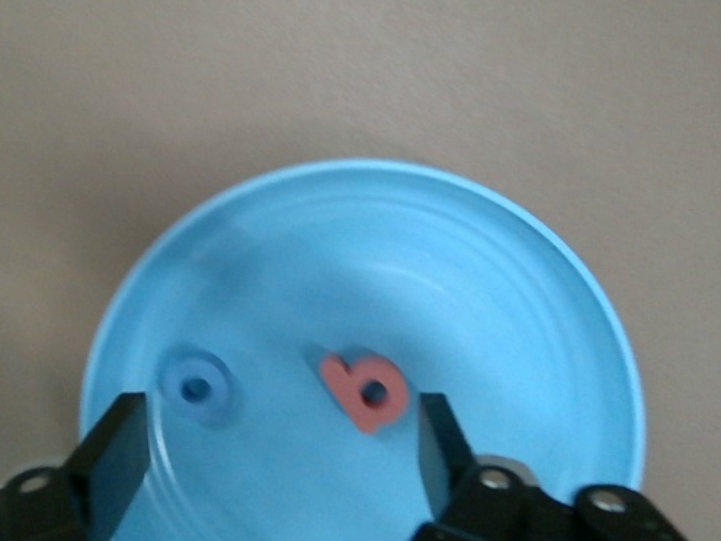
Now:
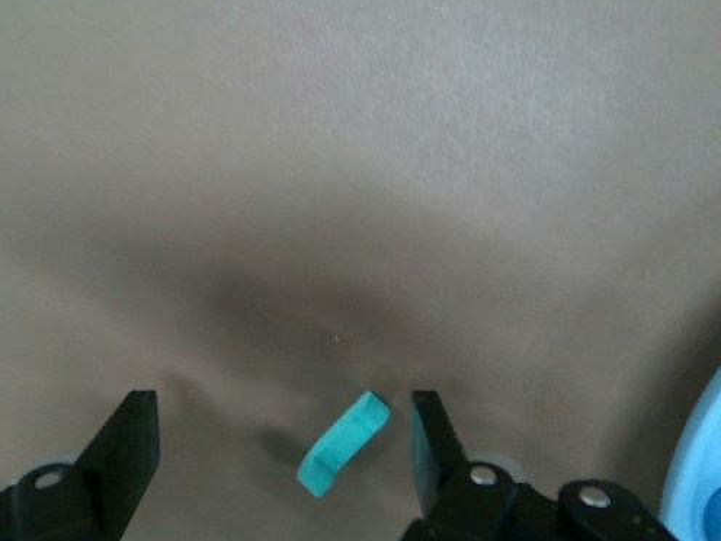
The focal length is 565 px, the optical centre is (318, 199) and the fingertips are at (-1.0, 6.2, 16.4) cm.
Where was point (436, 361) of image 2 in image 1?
[11, 220]
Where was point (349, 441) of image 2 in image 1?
out of view
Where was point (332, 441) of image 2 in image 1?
out of view
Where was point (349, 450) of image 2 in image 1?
out of view
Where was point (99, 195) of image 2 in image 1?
out of view
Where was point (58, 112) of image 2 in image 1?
out of view
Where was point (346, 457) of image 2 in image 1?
out of view
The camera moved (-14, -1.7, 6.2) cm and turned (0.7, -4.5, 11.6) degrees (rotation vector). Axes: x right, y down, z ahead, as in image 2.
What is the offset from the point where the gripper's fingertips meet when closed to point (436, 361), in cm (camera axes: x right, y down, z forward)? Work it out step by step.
In image 1: (11, 220)
Lens distortion: small
Without the rotation = (11, 220) rotated by (-0.7, 4.5, -11.6) degrees = (76, 281)
Parallax in x = 76 − 436 = -360 px
Pixels from centre = 76 − 318 = -242 px
Depth = (focal length × move right − pixels from centre × move ahead) ÷ parallax = (565 × (-14) − (-242) × 6.2) ÷ (-360) = (-7910 − (-1500.4)) ÷ (-360) = -6409.6 ÷ (-360) = 17.8 cm
Right of the camera = (x − centre x) × depth ÷ focal length = (436 − 318) × 17.8 ÷ 565 = 3.7 cm
Down from the camera = (y − centre y) × depth ÷ focal length = (361 − 199) × 17.8 ÷ 565 = 5.1 cm
From the fingertips = (right, down, depth) − fingertips = (3.7, 5.1, 17.8) − (-1.0, 6.2, 16.4) = (4.7, -1.1, 1.4) cm
Between the fingers? maybe
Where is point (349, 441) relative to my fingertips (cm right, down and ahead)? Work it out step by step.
In image 1: out of view, so can't triangulate
Estimated depth ≈ 16.6 cm
Right of the camera = (x − centre x) × depth ÷ focal length = (349 − 318) × 16.6 ÷ 565 = 0.9 cm
Down from the camera = (y − centre y) × depth ÷ focal length = (441 − 199) × 16.6 ÷ 565 = 7.1 cm
From the fingertips = (right, down, depth) − fingertips = (0.9, 7.1, 16.6) − (-1.0, 6.2, 16.4) = (1.9, 0.9, 0.2) cm
Between the fingers? yes
